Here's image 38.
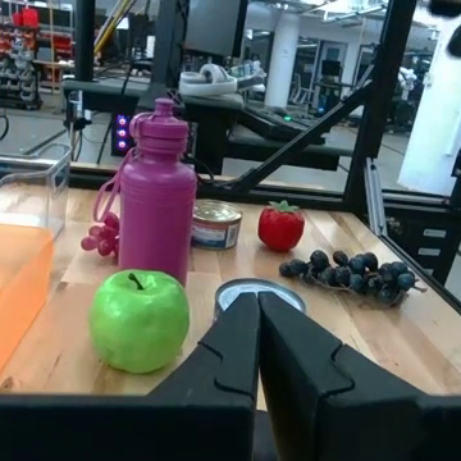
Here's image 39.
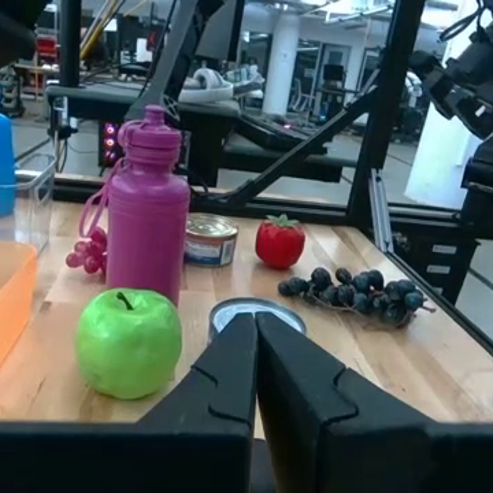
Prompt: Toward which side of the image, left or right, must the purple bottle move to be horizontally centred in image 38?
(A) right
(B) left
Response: (A)

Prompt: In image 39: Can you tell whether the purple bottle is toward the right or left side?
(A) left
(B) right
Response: (A)

